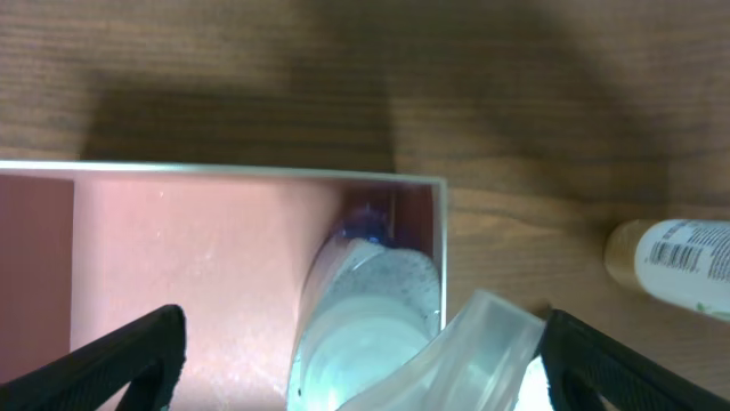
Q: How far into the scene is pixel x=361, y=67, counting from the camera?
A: About 22.7 centimeters.
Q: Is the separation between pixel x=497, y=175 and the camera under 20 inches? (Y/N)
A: Y.
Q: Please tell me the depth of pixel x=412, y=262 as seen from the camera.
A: About 12.8 centimeters.
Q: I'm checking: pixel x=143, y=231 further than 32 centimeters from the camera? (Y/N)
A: N.
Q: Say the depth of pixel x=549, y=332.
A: About 9.4 centimeters.
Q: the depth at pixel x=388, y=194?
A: About 22.9 centimeters.
